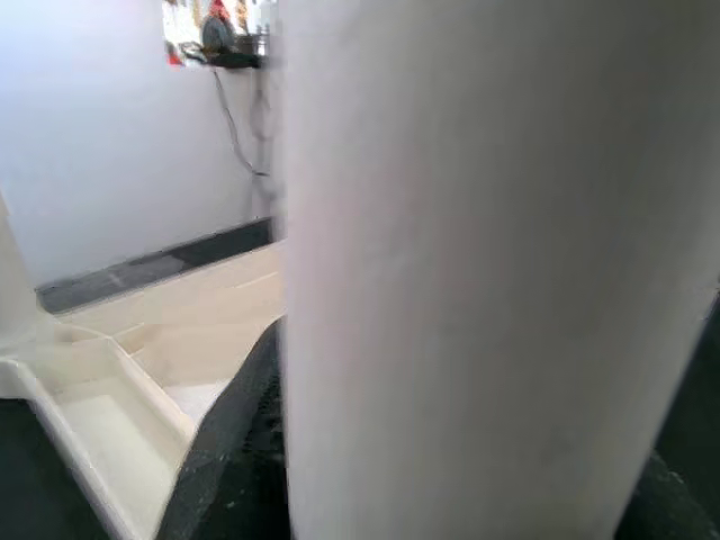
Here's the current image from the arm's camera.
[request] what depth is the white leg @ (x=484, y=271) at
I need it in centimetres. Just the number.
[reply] 5.1
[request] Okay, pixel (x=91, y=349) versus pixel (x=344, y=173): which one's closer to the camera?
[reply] pixel (x=344, y=173)
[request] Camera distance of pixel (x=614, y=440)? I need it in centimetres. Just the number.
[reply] 6.2
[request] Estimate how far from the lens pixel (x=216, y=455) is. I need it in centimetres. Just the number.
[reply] 6.5
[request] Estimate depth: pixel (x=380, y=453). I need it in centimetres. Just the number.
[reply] 6.2
